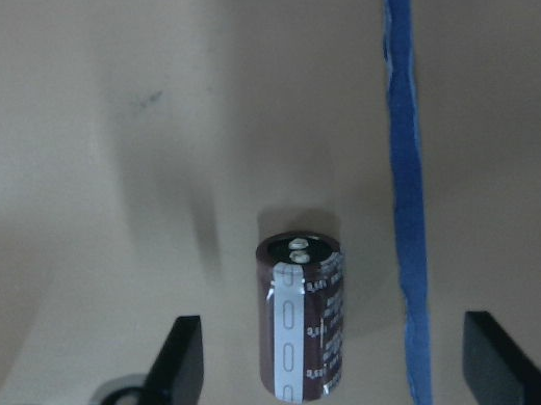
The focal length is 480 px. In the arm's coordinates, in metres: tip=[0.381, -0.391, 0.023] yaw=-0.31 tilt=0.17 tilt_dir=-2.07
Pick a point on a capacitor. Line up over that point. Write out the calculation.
Capacitor: pixel (300, 264)
Spot straight below the gripper: (329, 329)
Offset right in the picture ≈ -0.009 m
Offset up in the picture ≈ 0.024 m
Picture right, in the arm's axes = (cos(yaw), sin(yaw)) = (cos(-0.31), sin(-0.31)) = (0.952, -0.305)
Picture up, in the arm's axes = (-sin(yaw), cos(yaw)) = (0.305, 0.952)
Move = offset right × picture right + offset up × picture up = -0.009 × (0.952, -0.305) + 0.024 × (0.305, 0.952) = (-0.001, 0.026) m
Goal = tip + move = (0.381, -0.391) + (-0.001, 0.026) = (0.380, -0.365) m
Length of the move = √((-0.001)² + 0.026²) = 0.026 m
Lined up already (within 0.02 m)? 0.026 ≥ 0.02, so no
